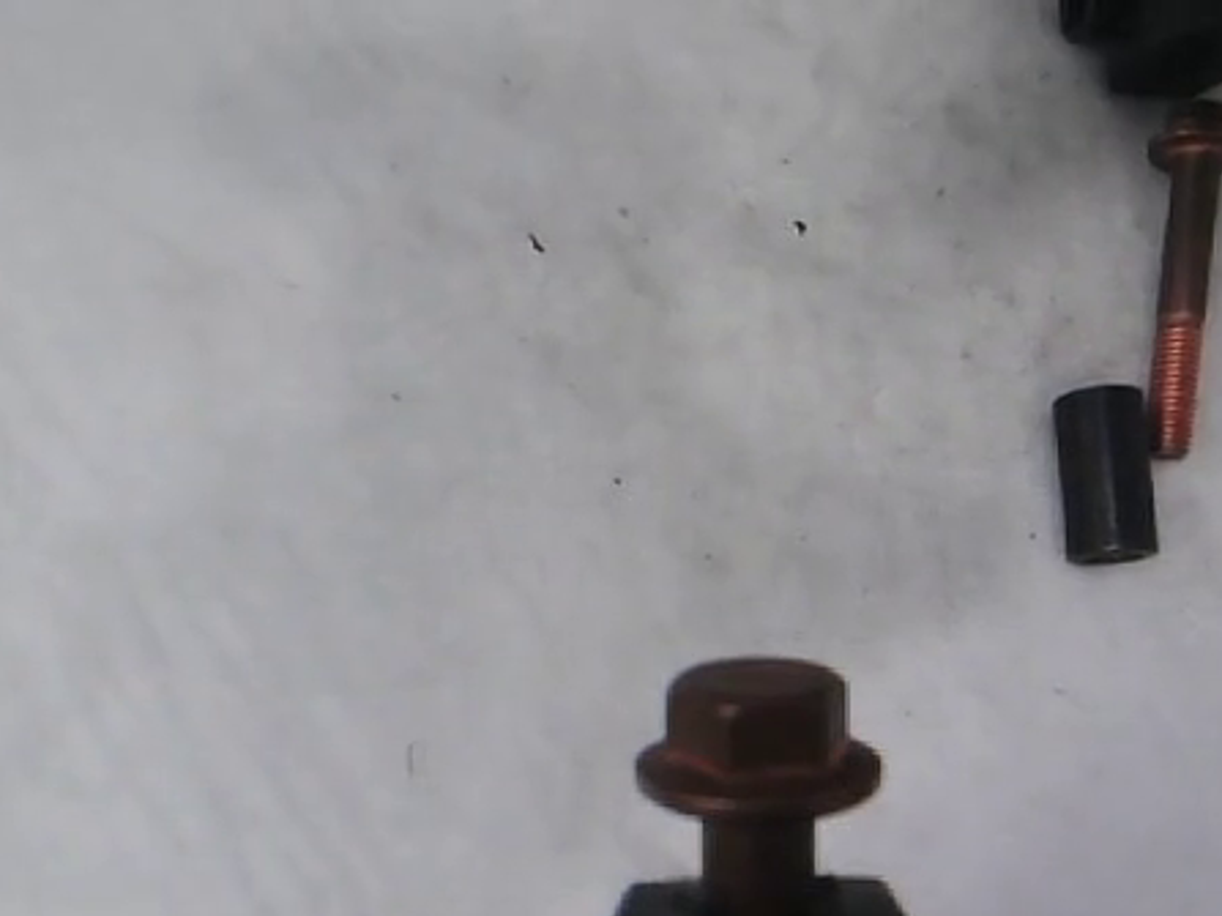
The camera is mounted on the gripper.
Operator: What gripper opening do I need for the loose black sleeve? (in mm)
Robot: 17 mm
Operator: Along its longest axis, how long is the loose black sleeve? (in mm)
Robot: 35 mm
Operator: Report the point-to-point distance between the loose black sleeve near (1103,474) and the loose copper bolt near (1179,304). (in mm)
Robot: 43 mm
